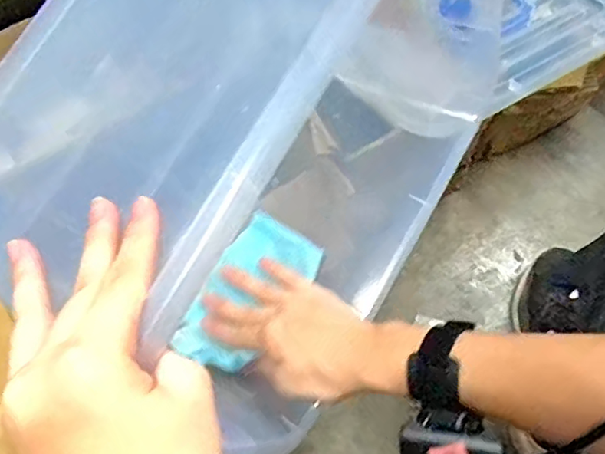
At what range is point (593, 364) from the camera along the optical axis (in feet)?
1.067

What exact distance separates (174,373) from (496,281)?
651mm

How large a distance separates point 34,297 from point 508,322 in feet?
2.166

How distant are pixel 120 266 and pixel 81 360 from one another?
0.051 metres

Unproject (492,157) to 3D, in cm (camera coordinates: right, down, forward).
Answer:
(28.7, -10.5, 82.1)

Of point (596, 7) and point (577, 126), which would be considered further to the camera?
point (577, 126)

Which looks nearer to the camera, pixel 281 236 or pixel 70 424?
pixel 70 424

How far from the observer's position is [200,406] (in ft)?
0.698

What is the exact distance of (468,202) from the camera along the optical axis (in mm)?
820

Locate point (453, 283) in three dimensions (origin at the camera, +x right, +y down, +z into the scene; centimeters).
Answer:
(21.7, 8.1, 78.0)

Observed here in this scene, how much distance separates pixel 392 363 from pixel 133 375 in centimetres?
22.5

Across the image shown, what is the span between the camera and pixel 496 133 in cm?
80.9

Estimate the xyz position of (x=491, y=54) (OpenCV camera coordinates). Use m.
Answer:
(0.165, -0.150, 0.474)

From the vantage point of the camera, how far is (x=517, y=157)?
2.723 ft

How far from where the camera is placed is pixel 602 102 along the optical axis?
0.869 meters

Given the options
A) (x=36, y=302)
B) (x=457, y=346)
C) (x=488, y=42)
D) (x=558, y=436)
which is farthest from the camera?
(x=488, y=42)

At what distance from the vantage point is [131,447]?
18.7 centimetres

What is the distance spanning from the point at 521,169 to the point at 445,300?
24.1 centimetres

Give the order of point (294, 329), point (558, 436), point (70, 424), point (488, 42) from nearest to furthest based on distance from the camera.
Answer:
1. point (70, 424)
2. point (558, 436)
3. point (294, 329)
4. point (488, 42)

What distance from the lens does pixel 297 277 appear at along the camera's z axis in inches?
18.83

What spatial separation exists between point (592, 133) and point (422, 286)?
1.267 feet

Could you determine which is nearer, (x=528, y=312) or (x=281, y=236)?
(x=281, y=236)

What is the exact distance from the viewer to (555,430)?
327 mm
